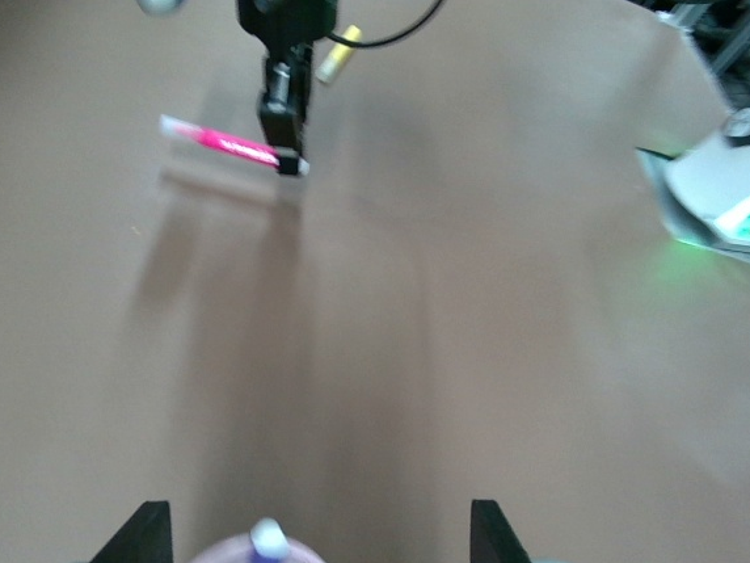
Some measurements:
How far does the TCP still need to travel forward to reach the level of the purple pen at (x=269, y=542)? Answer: 2.6 in
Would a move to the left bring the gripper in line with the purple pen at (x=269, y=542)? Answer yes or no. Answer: yes
